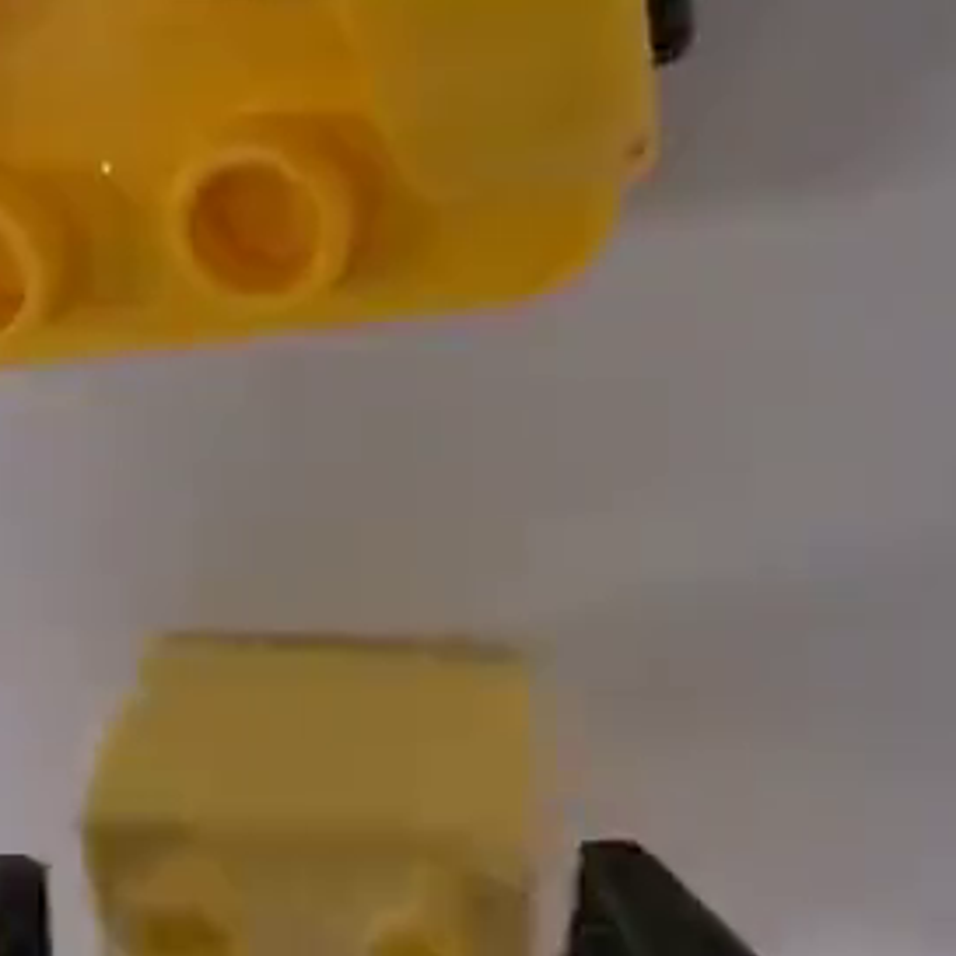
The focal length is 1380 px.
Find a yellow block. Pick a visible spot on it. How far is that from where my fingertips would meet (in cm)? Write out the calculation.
Where the fingertips would meet: at (318, 925), depth: about 9.5 cm
Yellow block: at (309, 810), depth: about 9.3 cm
Forward = object depth - fingertip depth = 9.3 - 9.5 = -0.2 cm
Right of the fingertips: about -0.1 cm
Down from the fingertips: about -0.9 cm
Straight-line distance = sqrt(forward^2 + right^2 + down^2) = sqrt((-0.2)^2 + (-0.1)^2 + (-0.9)^2) = 0.9 cm
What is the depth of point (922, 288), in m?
0.085
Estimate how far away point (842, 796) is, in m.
0.107
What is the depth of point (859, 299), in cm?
8.6
